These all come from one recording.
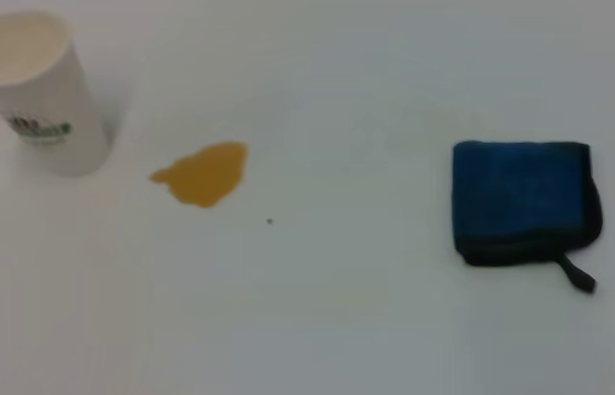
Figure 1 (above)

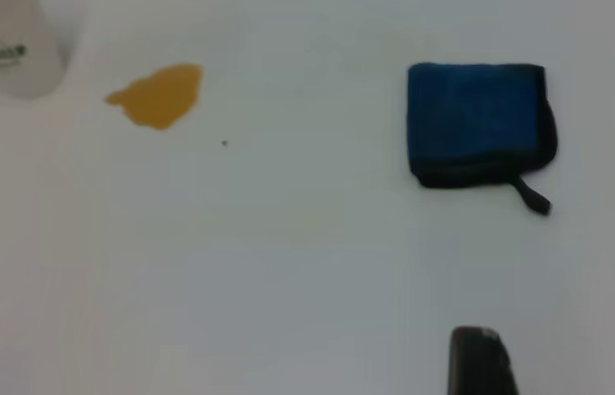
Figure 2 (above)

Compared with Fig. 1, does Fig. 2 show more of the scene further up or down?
down

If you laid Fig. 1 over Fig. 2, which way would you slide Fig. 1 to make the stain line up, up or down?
up

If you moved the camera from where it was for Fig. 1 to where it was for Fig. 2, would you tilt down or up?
down

